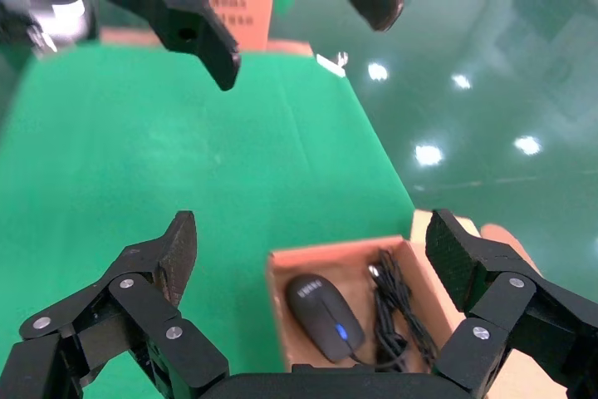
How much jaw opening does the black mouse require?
approx. 0.053m
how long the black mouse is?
approx. 0.096m
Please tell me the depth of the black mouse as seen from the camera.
approx. 0.376m
